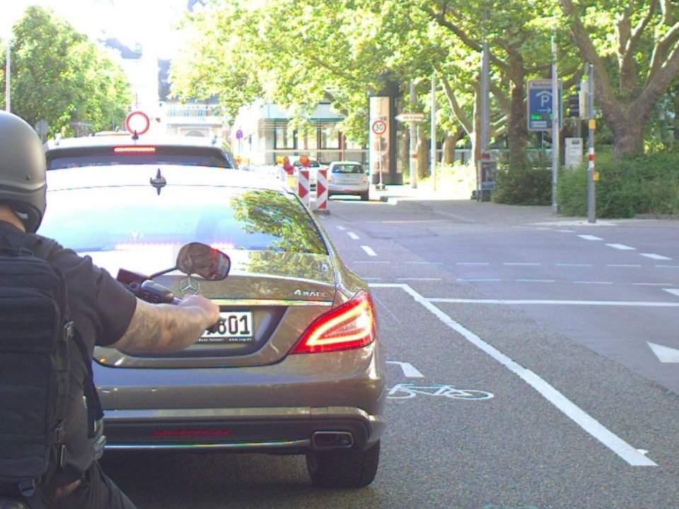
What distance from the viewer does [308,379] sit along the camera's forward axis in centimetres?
969

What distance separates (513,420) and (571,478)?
2422 millimetres

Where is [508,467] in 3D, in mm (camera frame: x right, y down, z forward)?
(811, 1019, 11767)

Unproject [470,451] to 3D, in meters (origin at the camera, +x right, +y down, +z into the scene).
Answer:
(0.67, 0.99, 12.41)

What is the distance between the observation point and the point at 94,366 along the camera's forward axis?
5037 mm

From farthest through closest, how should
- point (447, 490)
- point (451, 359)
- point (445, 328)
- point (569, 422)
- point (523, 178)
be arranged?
point (523, 178), point (445, 328), point (451, 359), point (569, 422), point (447, 490)

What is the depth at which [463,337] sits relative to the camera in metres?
19.9

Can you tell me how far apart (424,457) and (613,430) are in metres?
1.74

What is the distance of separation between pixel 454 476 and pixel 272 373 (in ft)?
6.56

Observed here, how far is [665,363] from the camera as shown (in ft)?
58.8

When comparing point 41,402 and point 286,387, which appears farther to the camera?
point 286,387

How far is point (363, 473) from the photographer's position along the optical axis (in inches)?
414

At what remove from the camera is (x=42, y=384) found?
489 centimetres

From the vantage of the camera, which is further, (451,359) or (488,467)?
(451,359)

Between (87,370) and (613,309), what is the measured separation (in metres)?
19.2

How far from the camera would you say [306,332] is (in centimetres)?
976

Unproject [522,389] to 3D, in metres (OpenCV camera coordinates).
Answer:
(1.16, 0.86, 15.54)

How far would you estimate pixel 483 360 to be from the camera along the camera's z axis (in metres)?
17.8

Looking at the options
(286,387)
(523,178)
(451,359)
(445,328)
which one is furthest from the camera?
(523,178)

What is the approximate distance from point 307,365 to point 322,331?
15cm

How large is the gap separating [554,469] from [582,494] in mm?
790

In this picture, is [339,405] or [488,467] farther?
[488,467]

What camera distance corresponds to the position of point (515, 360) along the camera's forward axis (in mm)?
17790
